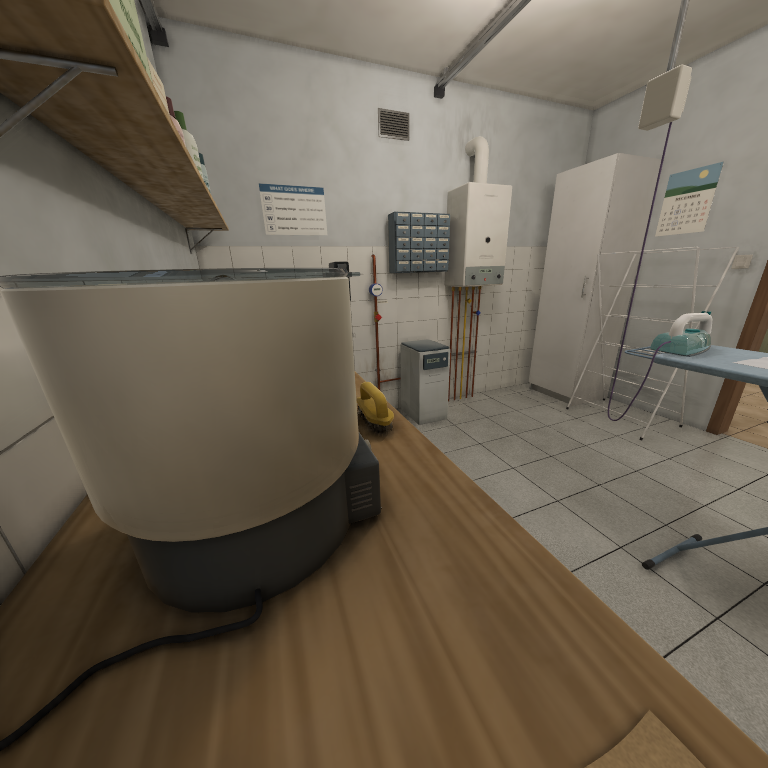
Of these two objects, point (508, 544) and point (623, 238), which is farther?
point (623, 238)

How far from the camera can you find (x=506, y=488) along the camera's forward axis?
5.855 ft

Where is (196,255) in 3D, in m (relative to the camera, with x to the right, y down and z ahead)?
(-1.202, -0.824, 1.968)

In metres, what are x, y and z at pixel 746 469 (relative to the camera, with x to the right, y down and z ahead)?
(2.223, 0.524, 1.882)

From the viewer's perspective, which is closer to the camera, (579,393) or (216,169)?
(216,169)

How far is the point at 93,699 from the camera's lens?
0.261 meters

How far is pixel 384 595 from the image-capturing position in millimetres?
338

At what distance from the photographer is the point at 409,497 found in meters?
0.485

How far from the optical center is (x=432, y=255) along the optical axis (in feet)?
7.812

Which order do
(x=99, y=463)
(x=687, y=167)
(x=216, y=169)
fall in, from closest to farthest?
1. (x=99, y=463)
2. (x=216, y=169)
3. (x=687, y=167)

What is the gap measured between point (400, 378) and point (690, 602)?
2098 millimetres

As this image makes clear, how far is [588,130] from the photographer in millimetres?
2754

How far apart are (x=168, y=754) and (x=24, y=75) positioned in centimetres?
83.1

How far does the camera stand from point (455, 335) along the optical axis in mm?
2886

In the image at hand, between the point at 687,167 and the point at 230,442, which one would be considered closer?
the point at 230,442

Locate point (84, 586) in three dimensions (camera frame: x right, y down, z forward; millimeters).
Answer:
(-350, 237, 359)

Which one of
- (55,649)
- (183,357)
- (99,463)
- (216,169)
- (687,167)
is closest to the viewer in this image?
(183,357)

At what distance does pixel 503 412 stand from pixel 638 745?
105.05 inches

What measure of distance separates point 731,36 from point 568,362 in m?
2.176

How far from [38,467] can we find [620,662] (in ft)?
2.383

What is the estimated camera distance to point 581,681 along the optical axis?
0.263 metres

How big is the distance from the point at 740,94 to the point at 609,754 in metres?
3.399

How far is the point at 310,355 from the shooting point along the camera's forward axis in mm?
283
